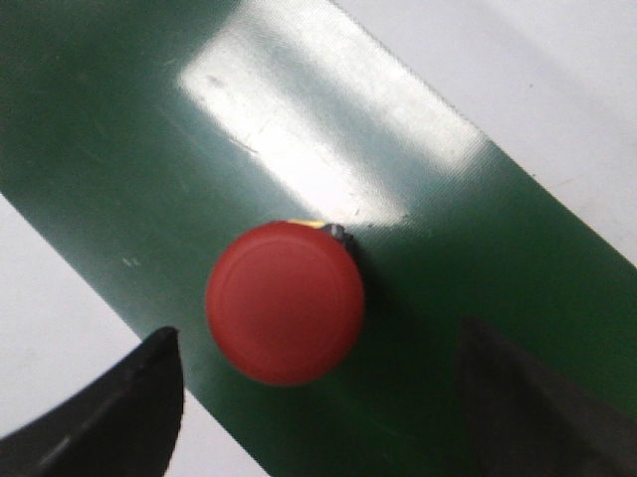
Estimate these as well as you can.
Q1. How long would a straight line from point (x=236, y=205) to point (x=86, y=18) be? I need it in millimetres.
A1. 99

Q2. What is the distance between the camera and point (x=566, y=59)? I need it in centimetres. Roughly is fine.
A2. 25

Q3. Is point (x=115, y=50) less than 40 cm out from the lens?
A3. Yes.

